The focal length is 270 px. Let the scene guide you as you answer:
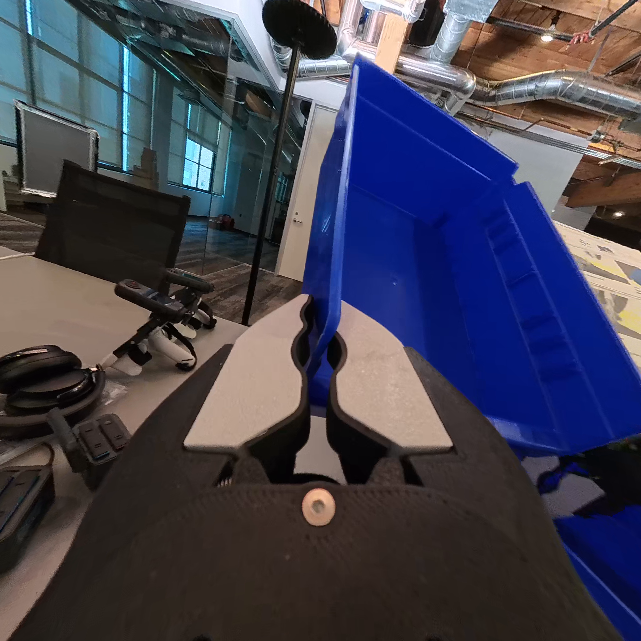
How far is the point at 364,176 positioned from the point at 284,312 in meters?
0.266

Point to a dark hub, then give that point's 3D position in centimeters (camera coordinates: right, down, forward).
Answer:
(97,440), at (-26.9, 14.5, 32.4)

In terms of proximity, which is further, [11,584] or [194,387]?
[11,584]

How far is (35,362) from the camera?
0.389 m

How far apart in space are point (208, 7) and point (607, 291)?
3613mm

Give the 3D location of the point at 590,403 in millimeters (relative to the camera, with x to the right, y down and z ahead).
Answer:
(176, 54, 176)

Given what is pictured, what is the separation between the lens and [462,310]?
11.15 inches

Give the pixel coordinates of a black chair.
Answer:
(111, 222)

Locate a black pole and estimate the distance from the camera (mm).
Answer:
[274, 165], 1660 mm

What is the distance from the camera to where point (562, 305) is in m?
0.206

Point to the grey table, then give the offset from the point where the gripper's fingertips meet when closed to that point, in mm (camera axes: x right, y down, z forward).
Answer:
(52,294), offset (-692, -55, 551)

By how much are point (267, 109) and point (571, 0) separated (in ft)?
13.719

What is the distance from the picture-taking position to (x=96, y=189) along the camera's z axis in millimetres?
873

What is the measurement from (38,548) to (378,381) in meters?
0.399

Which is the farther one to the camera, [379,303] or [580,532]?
[580,532]

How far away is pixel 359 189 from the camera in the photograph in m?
0.318

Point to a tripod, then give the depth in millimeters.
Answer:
(167, 345), 543 millimeters

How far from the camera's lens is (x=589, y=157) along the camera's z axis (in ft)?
14.921

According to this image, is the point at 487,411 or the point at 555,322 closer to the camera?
the point at 555,322

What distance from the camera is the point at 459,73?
245.0cm

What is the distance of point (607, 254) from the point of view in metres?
0.587

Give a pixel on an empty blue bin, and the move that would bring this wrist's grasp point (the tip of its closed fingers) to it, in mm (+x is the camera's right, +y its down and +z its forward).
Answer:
(433,277), offset (124, -36, 152)

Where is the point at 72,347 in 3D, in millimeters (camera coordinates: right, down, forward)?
(-494, 54, 536)
